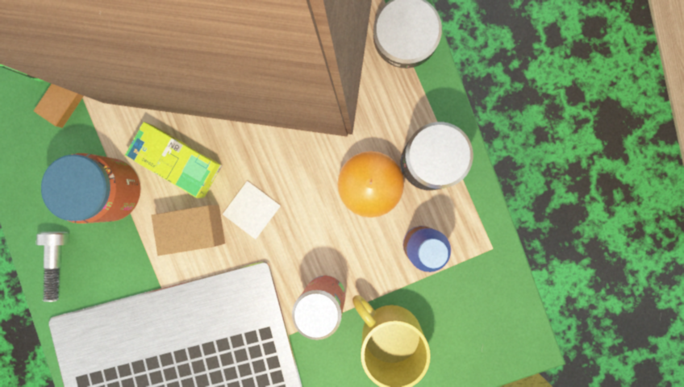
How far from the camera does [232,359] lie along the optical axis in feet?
2.404

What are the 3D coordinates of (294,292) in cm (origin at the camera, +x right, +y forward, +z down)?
(-6.1, 74.4, 12.8)

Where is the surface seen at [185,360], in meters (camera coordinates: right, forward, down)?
(-0.201, 0.736, 0.215)

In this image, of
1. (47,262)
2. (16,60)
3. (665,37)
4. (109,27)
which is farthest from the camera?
(665,37)

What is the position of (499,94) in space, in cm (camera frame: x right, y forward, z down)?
(44.0, 159.9, -27.6)

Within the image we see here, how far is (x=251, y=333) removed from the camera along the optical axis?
2.403 feet

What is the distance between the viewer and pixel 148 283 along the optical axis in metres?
0.753

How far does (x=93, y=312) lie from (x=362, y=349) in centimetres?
36.1

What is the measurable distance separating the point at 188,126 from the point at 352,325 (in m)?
0.337

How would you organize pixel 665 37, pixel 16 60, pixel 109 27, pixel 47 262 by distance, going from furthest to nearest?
pixel 665 37 → pixel 47 262 → pixel 16 60 → pixel 109 27

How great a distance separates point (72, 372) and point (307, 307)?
14.14 inches

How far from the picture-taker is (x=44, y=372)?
5.392 feet

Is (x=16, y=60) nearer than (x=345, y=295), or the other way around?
(x=16, y=60)

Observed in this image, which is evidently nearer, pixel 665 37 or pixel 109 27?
pixel 109 27

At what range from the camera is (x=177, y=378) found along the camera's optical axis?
2.417ft

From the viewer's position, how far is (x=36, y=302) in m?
0.759

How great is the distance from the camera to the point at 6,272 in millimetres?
1654

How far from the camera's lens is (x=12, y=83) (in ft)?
2.514

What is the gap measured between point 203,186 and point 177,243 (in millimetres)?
78

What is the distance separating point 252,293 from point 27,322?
4.041 ft

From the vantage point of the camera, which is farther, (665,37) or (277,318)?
(665,37)

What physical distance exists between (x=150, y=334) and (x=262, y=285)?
15.9 cm

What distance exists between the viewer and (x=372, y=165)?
67.1cm
